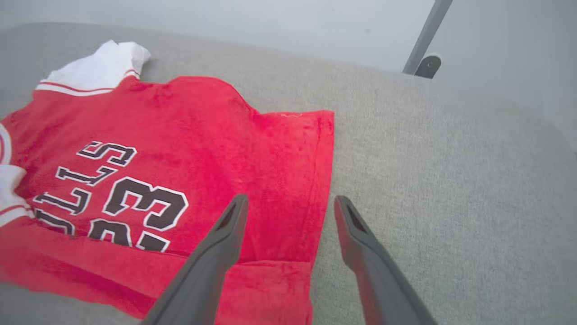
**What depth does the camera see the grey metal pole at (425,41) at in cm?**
approx. 47.8 cm

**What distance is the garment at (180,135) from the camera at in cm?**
approx. 24.6 cm

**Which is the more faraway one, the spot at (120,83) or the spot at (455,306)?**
the spot at (120,83)

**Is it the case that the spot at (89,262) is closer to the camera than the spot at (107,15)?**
yes

